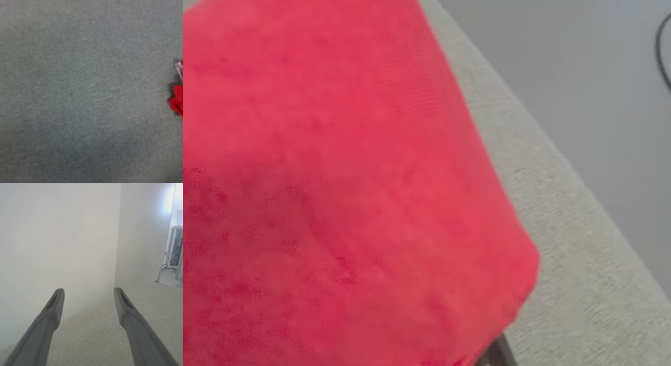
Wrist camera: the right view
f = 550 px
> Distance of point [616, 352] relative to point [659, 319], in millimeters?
27
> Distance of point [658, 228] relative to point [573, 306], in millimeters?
429
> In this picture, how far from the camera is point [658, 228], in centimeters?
59.9
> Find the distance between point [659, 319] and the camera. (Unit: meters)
0.223
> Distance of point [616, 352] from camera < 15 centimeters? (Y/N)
N.
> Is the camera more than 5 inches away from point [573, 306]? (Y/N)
Y.
